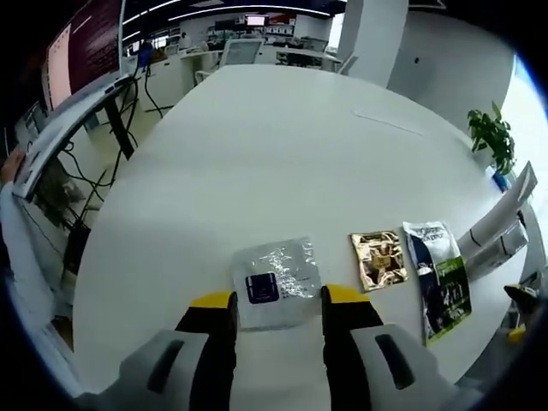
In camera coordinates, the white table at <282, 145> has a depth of 25.9 centimeters.
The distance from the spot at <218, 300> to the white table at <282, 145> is 22.6 centimeters.
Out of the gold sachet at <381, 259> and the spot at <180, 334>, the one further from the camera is the gold sachet at <381, 259>.
